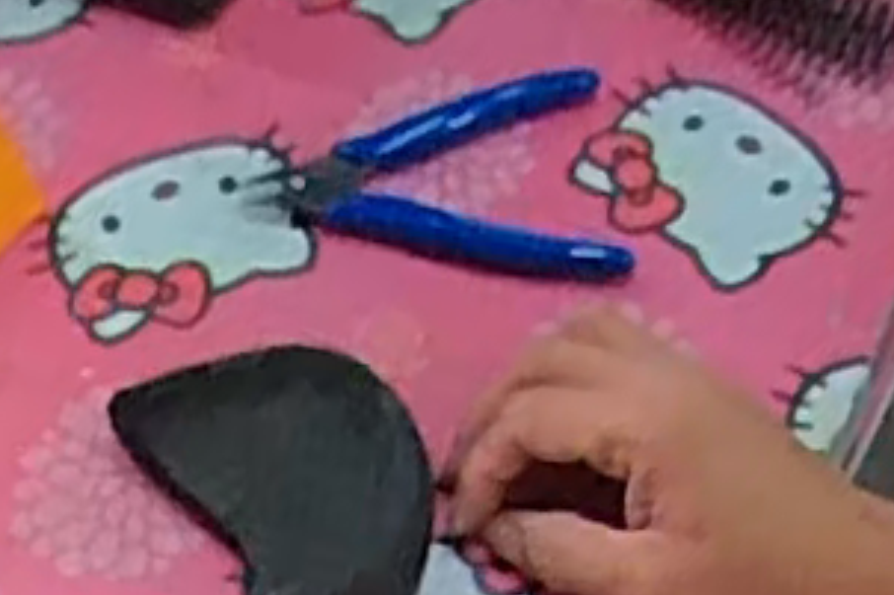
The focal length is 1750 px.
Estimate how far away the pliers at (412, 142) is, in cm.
56.1
